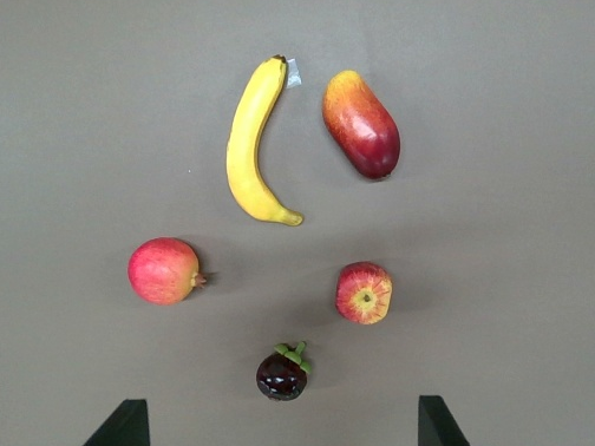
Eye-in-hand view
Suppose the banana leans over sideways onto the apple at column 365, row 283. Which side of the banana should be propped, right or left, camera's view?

Right

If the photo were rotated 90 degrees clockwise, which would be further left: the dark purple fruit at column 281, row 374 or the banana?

The dark purple fruit

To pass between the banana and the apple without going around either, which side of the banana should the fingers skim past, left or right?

Right

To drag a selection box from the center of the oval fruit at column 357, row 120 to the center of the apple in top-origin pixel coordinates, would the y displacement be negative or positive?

Positive

